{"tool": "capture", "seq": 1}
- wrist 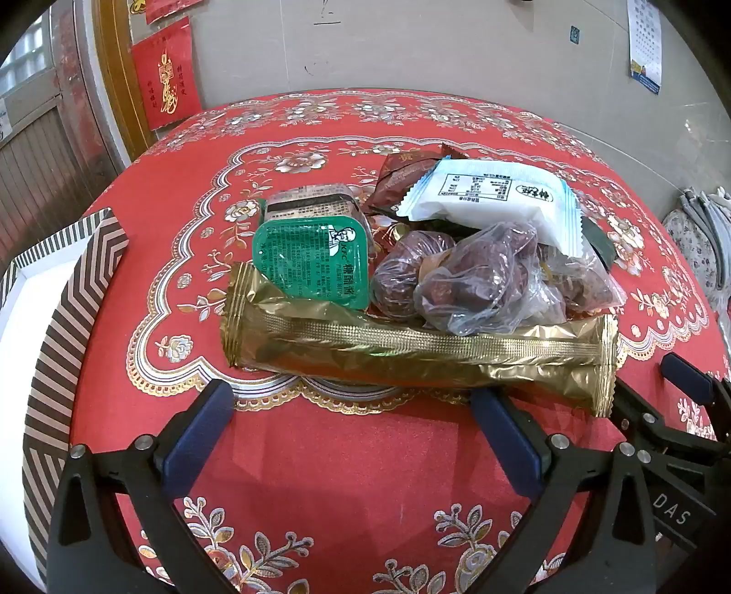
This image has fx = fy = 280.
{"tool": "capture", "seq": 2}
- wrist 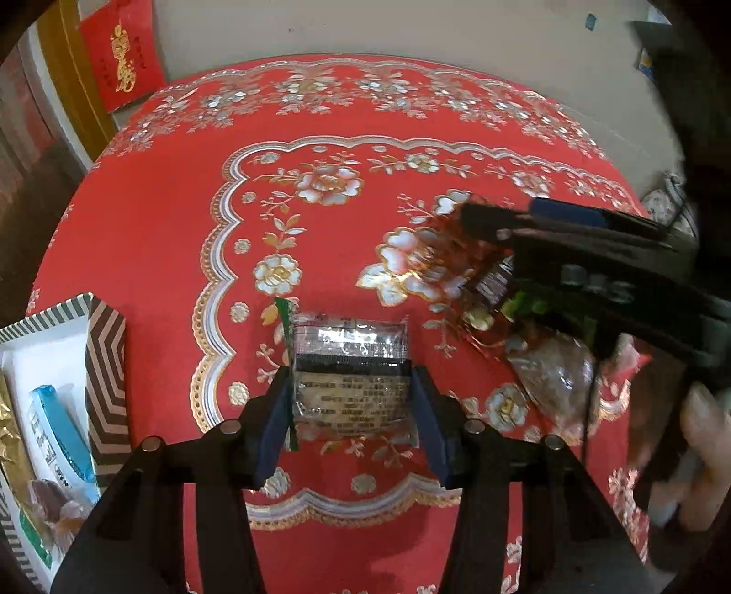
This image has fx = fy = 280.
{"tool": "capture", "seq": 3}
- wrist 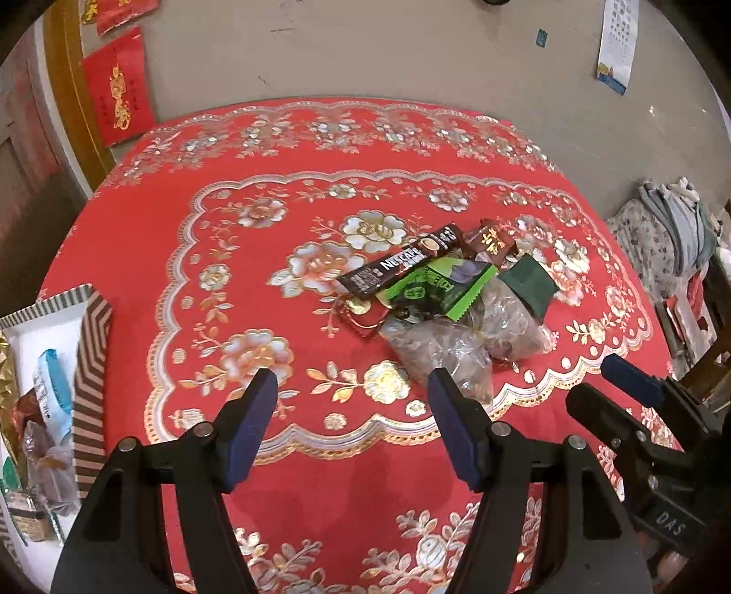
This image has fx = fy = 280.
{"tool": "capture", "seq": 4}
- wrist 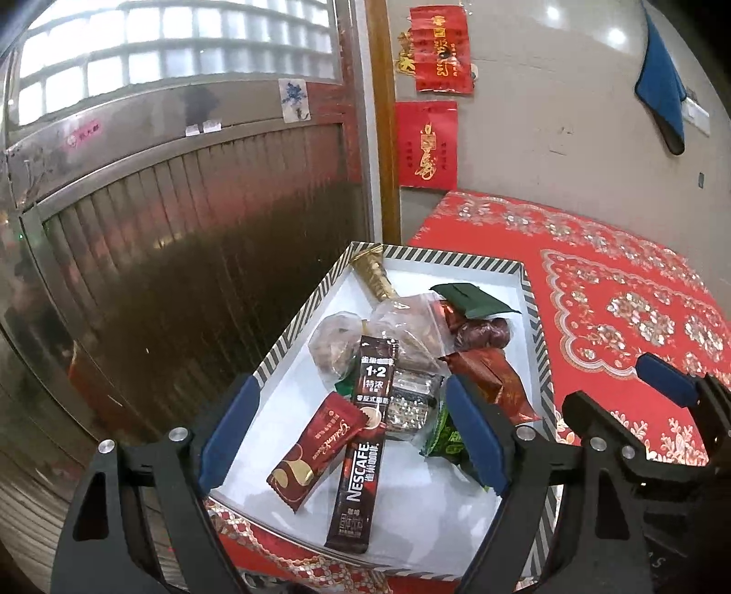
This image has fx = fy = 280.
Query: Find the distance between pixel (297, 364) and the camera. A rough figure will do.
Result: 25 cm
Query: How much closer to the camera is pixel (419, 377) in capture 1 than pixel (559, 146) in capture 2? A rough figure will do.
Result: 19 cm
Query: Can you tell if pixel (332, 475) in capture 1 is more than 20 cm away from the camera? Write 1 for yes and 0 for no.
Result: 0
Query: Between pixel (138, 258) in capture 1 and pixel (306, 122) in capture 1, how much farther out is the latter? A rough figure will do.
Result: 14 cm
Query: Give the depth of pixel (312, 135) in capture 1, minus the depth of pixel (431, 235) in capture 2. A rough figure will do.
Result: 10 cm
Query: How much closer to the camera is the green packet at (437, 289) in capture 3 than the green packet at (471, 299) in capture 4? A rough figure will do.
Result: 6 cm
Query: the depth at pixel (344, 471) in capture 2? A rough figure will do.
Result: 12 cm
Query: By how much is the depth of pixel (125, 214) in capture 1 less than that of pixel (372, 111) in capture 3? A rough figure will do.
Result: 21 cm
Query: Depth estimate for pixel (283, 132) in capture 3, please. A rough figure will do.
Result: 35 cm
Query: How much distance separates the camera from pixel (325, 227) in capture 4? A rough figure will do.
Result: 61 cm
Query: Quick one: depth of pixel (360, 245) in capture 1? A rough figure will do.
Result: 12 cm
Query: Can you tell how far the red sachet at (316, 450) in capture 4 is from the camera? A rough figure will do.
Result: 15 cm
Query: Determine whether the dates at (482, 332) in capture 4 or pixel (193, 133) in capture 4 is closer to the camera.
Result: the dates at (482, 332) in capture 4
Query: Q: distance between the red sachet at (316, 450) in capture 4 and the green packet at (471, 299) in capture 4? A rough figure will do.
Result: 17 cm
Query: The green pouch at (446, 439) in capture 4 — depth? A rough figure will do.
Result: 16 cm
